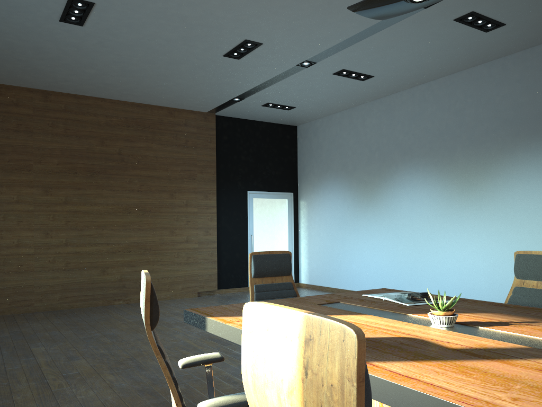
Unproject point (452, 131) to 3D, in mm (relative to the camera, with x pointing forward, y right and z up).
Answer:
(7347, 2849, 1472)

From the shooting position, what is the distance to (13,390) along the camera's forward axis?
3867 millimetres

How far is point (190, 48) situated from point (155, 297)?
519 cm

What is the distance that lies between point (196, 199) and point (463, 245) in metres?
5.01

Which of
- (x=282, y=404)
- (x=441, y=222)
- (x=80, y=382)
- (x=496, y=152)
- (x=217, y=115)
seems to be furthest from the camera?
(x=217, y=115)

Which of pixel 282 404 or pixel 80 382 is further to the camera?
pixel 80 382

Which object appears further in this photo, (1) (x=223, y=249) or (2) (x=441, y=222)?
(1) (x=223, y=249)

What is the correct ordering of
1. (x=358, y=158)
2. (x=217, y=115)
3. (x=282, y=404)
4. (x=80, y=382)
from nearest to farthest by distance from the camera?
(x=282, y=404) → (x=80, y=382) → (x=358, y=158) → (x=217, y=115)

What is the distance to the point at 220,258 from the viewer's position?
31.9ft

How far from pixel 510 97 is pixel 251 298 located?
5.12 metres

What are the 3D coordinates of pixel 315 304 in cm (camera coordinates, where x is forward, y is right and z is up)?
(308, 29, -52)

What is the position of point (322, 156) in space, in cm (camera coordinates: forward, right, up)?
(1008, 110, 148)

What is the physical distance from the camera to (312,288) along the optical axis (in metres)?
10.3

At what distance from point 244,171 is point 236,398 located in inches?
337

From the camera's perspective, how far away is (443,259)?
24.6ft

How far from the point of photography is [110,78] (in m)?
7.34

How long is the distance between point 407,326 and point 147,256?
23.3 ft

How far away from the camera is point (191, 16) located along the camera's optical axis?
529cm

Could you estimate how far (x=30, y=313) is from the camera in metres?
7.58

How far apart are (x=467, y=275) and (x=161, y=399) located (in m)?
5.24

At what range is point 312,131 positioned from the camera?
1037 centimetres

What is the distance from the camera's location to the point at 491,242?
6804 millimetres

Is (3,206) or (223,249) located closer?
(3,206)
